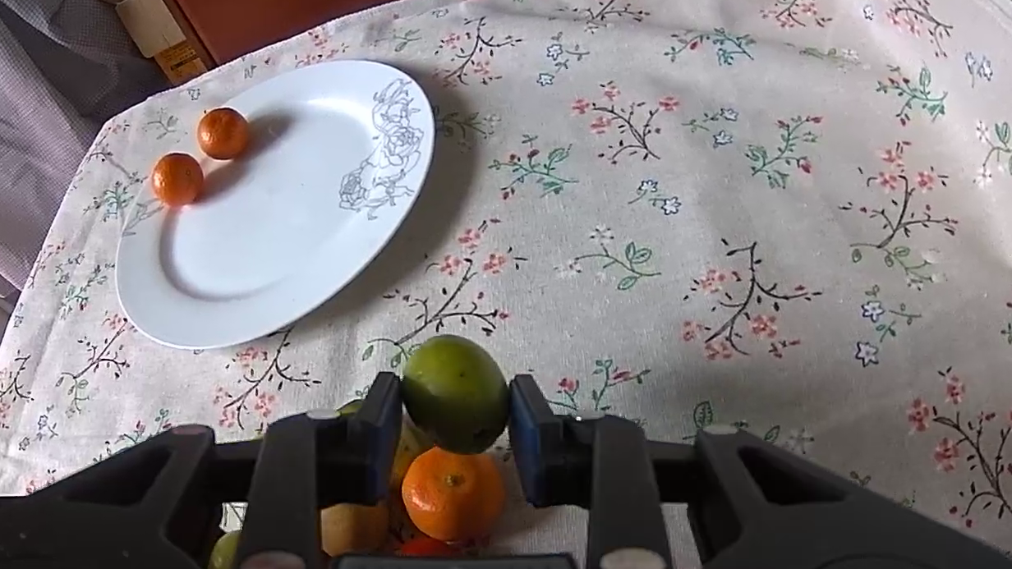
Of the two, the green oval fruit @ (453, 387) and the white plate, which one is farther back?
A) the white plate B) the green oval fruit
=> A
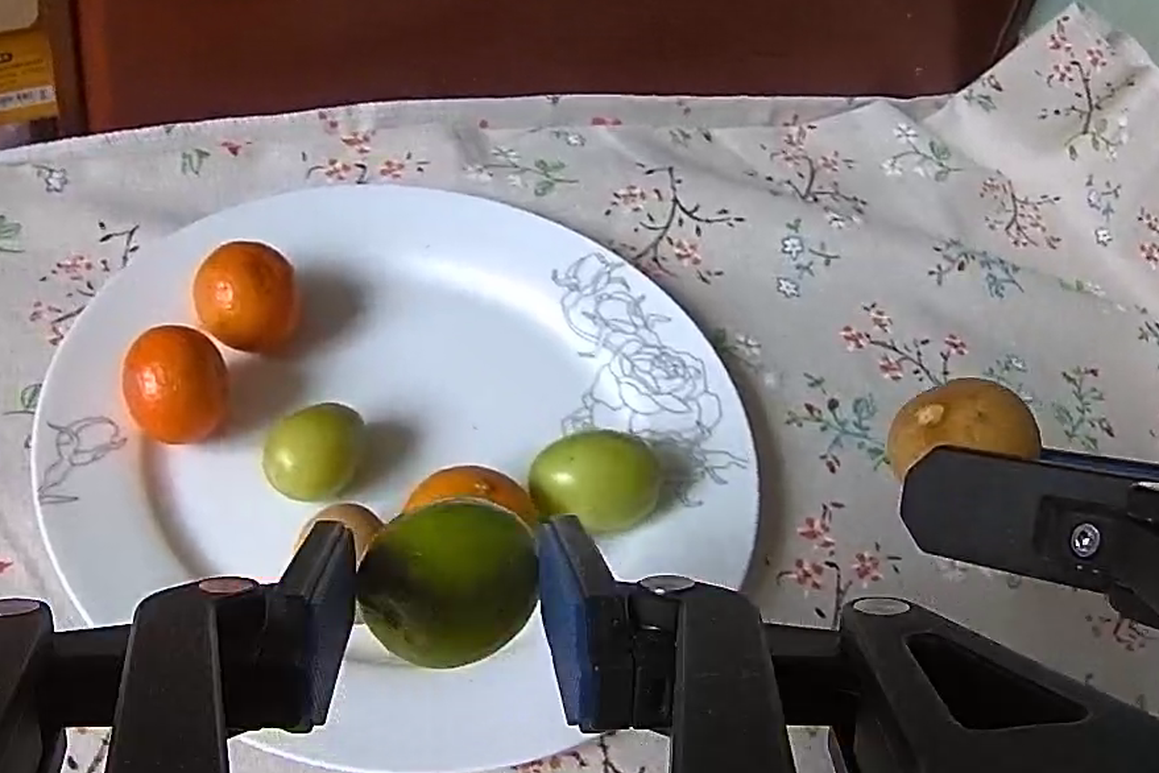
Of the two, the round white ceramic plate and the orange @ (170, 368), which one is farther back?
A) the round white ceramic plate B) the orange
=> A
